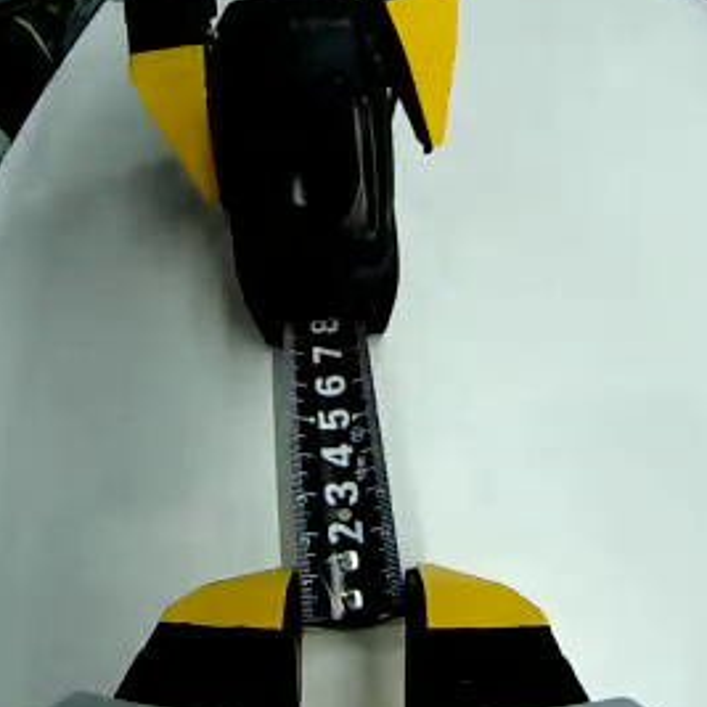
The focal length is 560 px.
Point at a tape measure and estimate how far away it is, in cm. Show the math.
Pixel: (340, 488)
Edge pixels: (290, 479), (385, 465)
Span in pixels = sqrt((385 - 290)^2 + (479 - 465)^2) = 96 px
Physical span ≈ 2.4 cm
Depth = focal length * physical span / span in pixels = 560 * 2.4 / 96 = 14.0 cm
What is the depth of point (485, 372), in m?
0.16
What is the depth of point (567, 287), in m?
0.18
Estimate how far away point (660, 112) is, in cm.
25.0
